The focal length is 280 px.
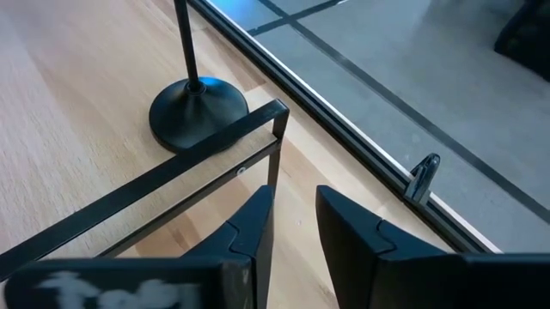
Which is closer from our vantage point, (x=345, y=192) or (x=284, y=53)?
(x=345, y=192)

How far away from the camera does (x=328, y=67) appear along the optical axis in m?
1.76

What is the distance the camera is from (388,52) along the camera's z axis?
1.90 meters

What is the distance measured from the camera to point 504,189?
135.5 centimetres

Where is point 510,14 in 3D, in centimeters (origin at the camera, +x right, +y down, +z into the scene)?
(193.8, -114.3, 226.3)

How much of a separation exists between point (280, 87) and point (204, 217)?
0.23m

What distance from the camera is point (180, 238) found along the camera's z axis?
11.65 inches

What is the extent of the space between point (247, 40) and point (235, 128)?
0.35 meters

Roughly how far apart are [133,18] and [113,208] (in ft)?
0.68

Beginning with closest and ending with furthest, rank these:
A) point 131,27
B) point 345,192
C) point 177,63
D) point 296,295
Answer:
point 177,63
point 131,27
point 296,295
point 345,192

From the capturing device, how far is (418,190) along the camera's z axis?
0.32 m

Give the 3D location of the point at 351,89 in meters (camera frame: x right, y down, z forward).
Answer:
(0.459, -0.382, 1.662)

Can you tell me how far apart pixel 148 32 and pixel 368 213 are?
0.25m

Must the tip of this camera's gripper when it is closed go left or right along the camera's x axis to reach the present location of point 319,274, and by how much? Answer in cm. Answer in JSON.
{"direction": "right", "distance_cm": 3.6}

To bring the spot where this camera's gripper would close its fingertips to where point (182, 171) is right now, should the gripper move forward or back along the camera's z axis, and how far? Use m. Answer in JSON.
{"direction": "forward", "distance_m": 0.032}

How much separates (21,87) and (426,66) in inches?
82.92

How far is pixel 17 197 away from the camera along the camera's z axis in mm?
158

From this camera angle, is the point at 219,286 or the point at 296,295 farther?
the point at 296,295

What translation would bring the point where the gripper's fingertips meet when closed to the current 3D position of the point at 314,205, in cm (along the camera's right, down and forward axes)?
(3.7, 4.2, 22.0)

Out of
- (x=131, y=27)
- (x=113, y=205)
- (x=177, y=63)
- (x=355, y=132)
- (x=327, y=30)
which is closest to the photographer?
(x=113, y=205)

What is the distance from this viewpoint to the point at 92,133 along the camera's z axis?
0.18m

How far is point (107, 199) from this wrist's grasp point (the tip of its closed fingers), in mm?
90

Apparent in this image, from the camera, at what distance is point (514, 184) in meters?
1.38

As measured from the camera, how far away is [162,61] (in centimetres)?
22.9

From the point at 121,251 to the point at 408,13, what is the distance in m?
2.62

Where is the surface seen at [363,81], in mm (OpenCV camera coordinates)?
(553, -441, 1711)
